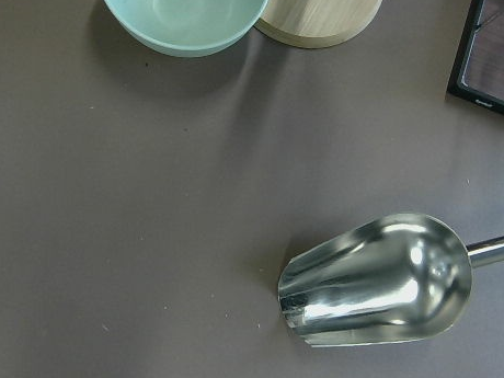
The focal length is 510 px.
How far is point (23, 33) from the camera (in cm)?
42.0
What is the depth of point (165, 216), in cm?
41.0
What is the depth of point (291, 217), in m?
0.426
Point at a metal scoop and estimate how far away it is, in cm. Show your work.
Position in the image: (389, 282)
Endpoints: (425, 215), (433, 334)
Size in pixels = sqrt((433 - 425)^2 + (334 - 215)^2) = 119 px
Actual size: about 9.2 cm
Distance = focal length * actual size / size in pixels = 510 * 9.2 / 119 = 39.4 cm
